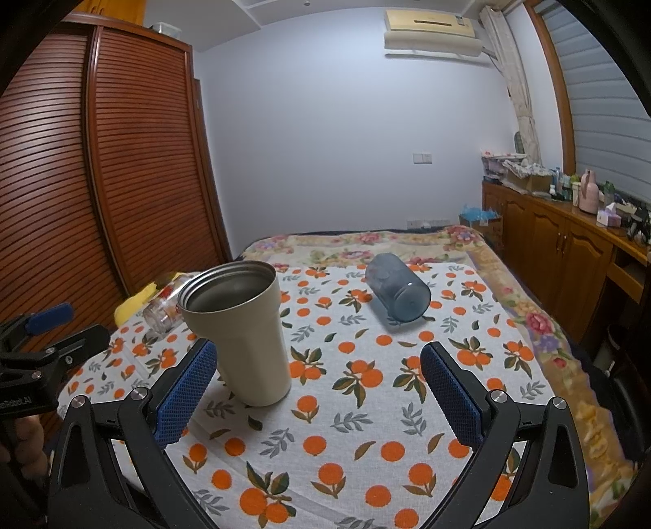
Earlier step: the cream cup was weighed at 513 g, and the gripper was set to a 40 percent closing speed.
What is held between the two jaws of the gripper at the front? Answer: nothing, it's empty
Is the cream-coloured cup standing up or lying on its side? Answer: standing upright
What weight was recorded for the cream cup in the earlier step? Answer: 513 g
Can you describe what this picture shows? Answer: A gripper with open jaws is over a bed covered with an orange-patterned cloth, where there are a few cups, with a wooden wardrobe on the left and wooden cabinets on the right.
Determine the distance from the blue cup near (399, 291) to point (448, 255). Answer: 955 mm
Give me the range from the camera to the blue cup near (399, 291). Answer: 308 mm
